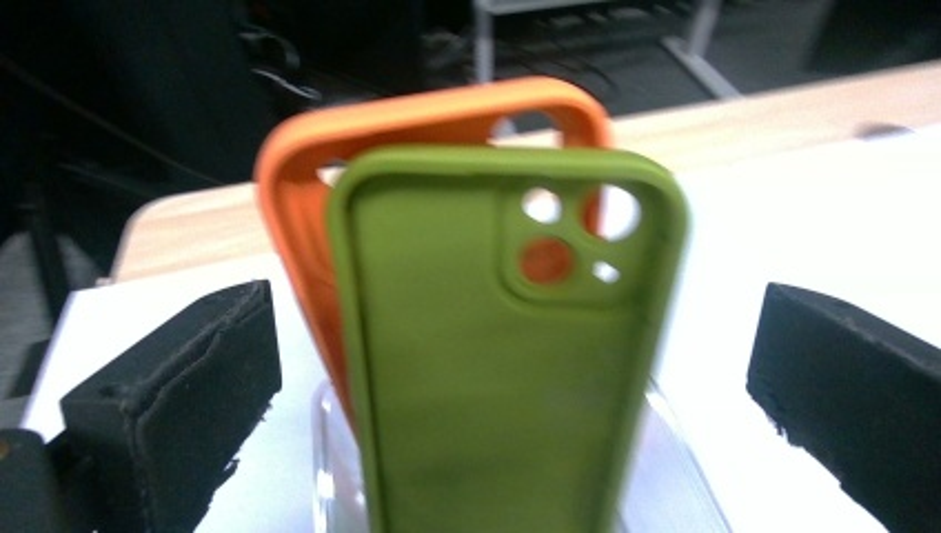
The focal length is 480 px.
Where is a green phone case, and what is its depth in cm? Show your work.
Location: (504, 305)
Opposite edges: (345, 338), (655, 338)
Apparent size = 655 − 345 = 310 px
Real size ≈ 7.1 cm
Depth = focal length × real size ÷ apparent size = 480 × 7.1 ÷ 310 = 11.0 cm
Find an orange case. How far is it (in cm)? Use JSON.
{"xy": [451, 116], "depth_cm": 9.2}
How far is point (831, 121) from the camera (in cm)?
36.9
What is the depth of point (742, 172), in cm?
30.8
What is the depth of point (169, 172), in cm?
115.6
